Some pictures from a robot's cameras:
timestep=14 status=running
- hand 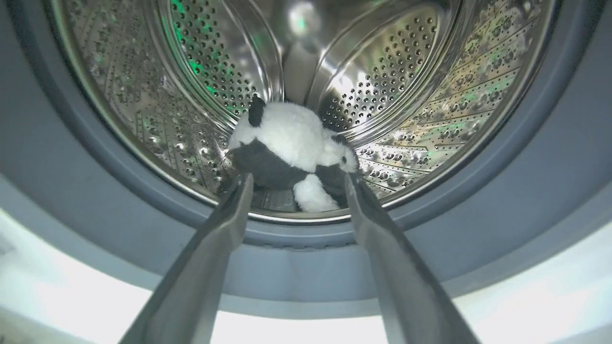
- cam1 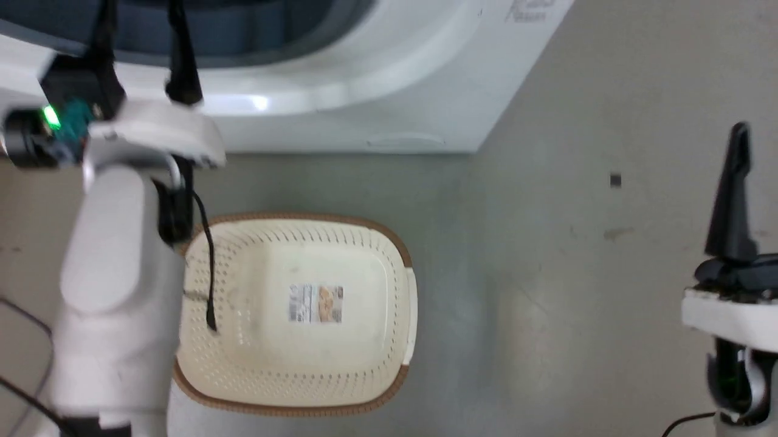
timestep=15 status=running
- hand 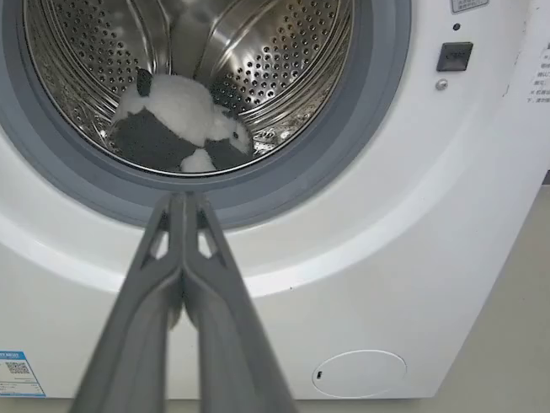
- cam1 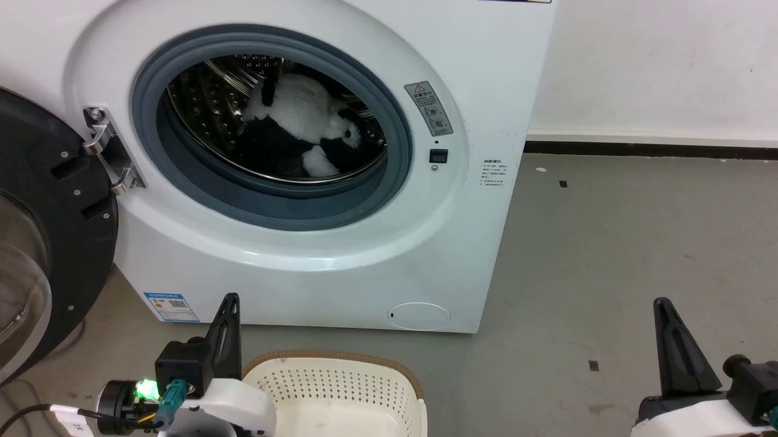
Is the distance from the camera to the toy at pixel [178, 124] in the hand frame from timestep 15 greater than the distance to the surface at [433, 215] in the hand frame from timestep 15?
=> Yes.
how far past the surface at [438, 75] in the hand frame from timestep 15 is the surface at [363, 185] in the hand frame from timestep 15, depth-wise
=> 5.7 centimetres.
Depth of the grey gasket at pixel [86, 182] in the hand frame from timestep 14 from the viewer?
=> 15.6 centimetres.
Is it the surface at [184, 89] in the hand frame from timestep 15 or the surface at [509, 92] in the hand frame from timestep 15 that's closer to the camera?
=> The surface at [509, 92] in the hand frame from timestep 15.
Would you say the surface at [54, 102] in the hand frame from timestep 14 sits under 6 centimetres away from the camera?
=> No.
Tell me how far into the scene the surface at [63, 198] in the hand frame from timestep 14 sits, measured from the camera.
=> 13.8 centimetres.
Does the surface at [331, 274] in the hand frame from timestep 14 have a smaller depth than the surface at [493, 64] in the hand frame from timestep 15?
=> Yes.
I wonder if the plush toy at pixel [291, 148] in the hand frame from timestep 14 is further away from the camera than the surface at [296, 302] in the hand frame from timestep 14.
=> Yes.
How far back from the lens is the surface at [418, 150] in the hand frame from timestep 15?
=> 38.7 centimetres.
